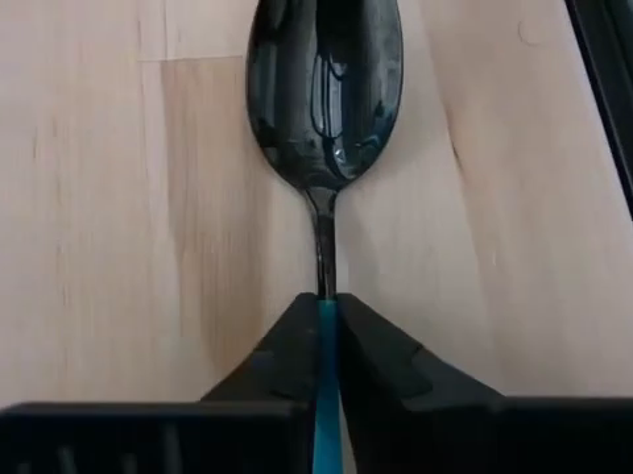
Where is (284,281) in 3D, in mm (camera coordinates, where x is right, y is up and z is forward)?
(-8, -11, 105)

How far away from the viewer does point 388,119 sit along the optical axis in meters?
0.100

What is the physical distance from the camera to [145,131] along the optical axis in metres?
0.105

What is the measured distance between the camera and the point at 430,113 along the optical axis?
0.387 ft

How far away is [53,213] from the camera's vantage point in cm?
9.8

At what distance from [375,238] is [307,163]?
26 mm

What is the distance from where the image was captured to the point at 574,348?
0.110 m

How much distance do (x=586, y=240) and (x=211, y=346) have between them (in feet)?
0.328

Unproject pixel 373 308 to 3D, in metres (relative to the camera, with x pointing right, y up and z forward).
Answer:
(0.014, -0.017, 0.105)

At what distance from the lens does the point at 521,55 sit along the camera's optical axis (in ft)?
0.409

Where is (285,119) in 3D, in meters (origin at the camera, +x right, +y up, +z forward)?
(-0.007, 0.027, 0.099)

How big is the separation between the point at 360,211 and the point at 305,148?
22mm

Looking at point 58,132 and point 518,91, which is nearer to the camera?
point 58,132

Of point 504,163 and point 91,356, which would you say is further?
point 504,163

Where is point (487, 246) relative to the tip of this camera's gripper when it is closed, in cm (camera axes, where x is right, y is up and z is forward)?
(4.1, 1.7, 0.2)

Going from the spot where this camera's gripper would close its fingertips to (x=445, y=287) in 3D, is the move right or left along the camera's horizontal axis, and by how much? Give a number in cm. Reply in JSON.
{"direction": "right", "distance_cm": 2.9}

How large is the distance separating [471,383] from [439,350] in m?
0.042

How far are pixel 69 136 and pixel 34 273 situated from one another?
0.113ft

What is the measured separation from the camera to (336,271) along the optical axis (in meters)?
0.107

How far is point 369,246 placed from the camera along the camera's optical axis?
0.108 m

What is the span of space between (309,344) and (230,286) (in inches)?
1.30

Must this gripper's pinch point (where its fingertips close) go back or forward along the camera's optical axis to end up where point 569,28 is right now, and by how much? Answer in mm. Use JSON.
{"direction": "forward", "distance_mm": 20}

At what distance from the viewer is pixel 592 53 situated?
13.0 centimetres

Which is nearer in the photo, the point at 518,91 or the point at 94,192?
the point at 94,192

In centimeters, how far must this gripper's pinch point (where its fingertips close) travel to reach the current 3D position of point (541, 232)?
6.0
